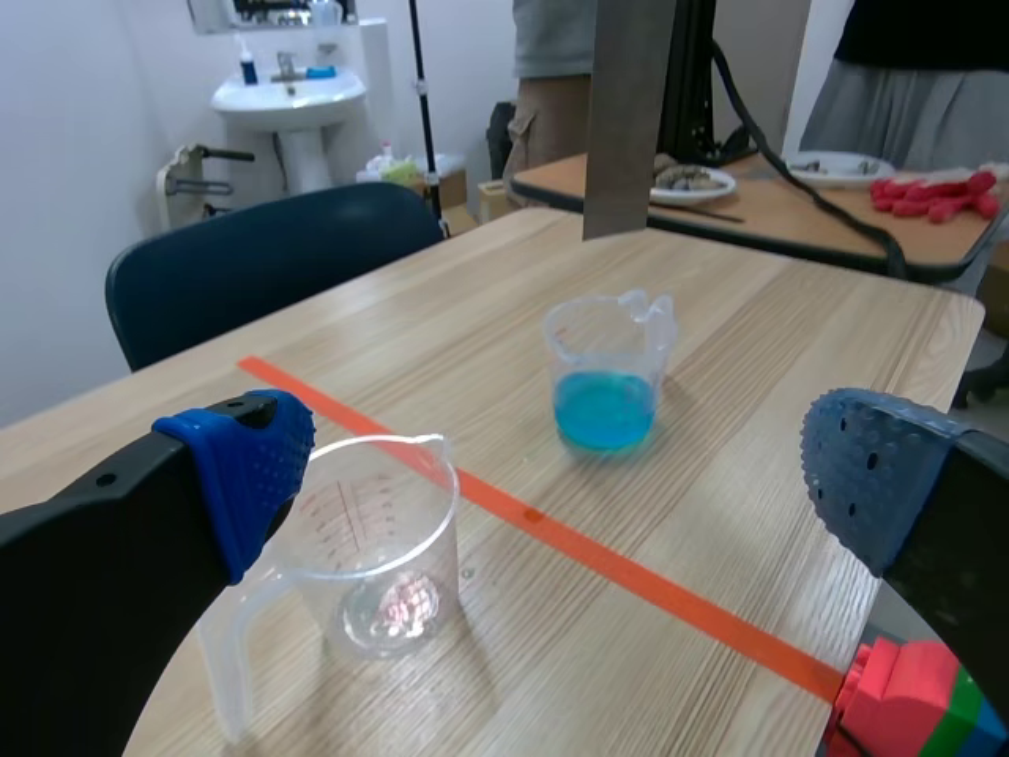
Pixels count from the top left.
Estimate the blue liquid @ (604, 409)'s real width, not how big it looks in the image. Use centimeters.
Somewhere near 7.0 cm.
